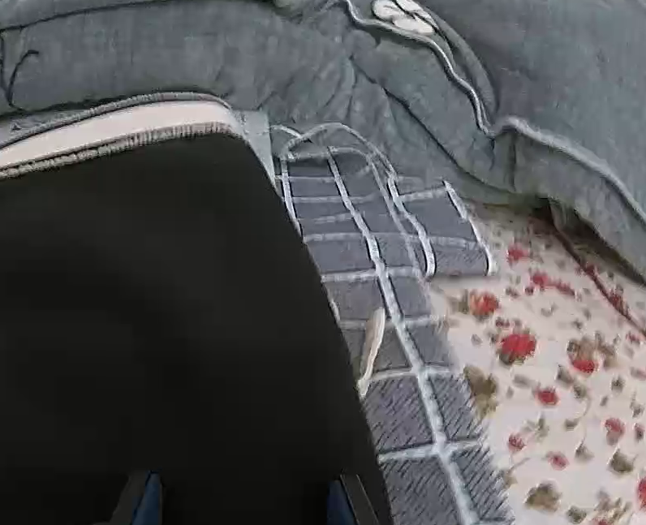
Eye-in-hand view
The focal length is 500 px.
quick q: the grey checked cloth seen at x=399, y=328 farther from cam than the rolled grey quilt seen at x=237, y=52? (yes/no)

no

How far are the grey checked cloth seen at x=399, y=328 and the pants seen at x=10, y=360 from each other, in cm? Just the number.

16.6

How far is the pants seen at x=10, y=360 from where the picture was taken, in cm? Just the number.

12.5

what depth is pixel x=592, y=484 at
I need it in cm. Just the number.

16.7

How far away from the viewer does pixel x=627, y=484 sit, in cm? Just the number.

16.9

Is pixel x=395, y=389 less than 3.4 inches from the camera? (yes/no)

no

